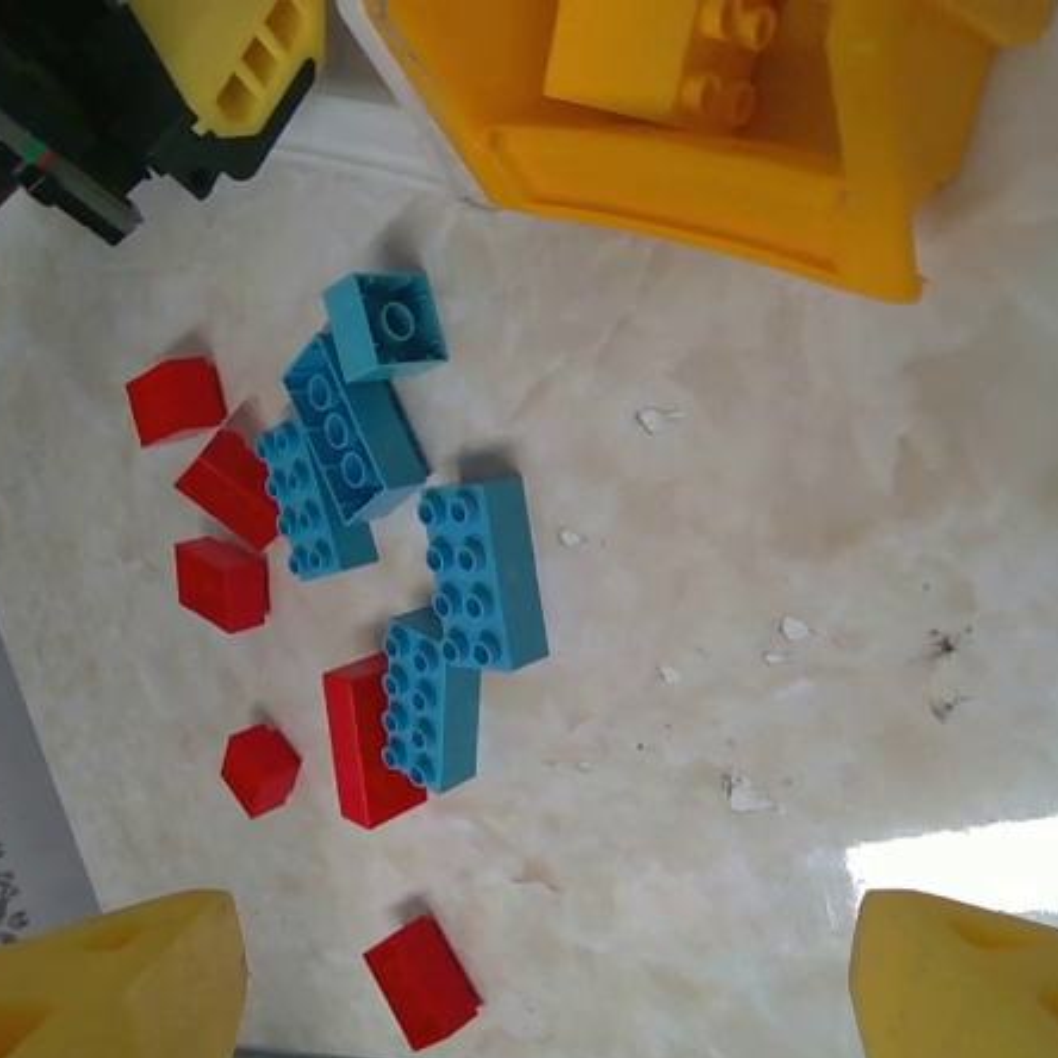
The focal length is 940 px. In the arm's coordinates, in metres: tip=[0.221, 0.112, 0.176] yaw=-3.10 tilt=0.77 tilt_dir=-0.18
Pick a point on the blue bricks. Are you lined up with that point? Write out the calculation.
Blue bricks: pixel (351, 430)
Spot straight below the gripper: (1056, 580)
Offset right in the picture ≈ -0.231 m
Offset up in the picture ≈ 0.016 m
Picture right, in the arm's axes = (cos(yaw), sin(yaw)) = (cos(-3.10), sin(-3.10)) = (-0.999, -0.042)
Picture up, in the arm's axes = (-sin(yaw), cos(yaw)) = (0.042, -0.999)
Move = offset right × picture right + offset up × picture up = -0.231 × (-0.999, -0.042) + 0.016 × (0.042, -0.999) = (0.231, -0.006) m
Target = tip + move = (0.221, 0.112) + (0.231, -0.006) = (0.452, 0.106) m
Distance to move = √(0.231² + (-0.006)²) = 0.231 m
Lined up (within 0.02 m)? 0.231 ≥ 0.02, so no
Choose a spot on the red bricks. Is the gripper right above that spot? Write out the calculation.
Red bricks: pixel (225, 484)
Spot straight below the gripper: (1056, 580)
Offset right in the picture ≈ -0.315 m
Offset up in the picture ≈ -0.015 m (as if seen from straight overhead; perspective puts the point's pixel above the landing spot)
Picture right, in the arm's axes = (cos(yaw), sin(yaw)) = (cos(-3.10), sin(-3.10)) = (-0.999, -0.042)
Picture up, in the arm's axes = (-sin(yaw), cos(yaw)) = (0.042, -0.999)
Move = offset right × picture right + offset up × picture up = -0.315 × (-0.999, -0.042) + (-0.015) × (0.042, -0.999) = (0.314, 0.028) m
Target = tip + move = (0.221, 0.112) + (0.314, 0.028) = (0.535, 0.140) m
Distance to move = √(0.314² + 0.028²) = 0.315 m
Lined up (within 0.02 m)? 0.315 ≥ 0.02, so no
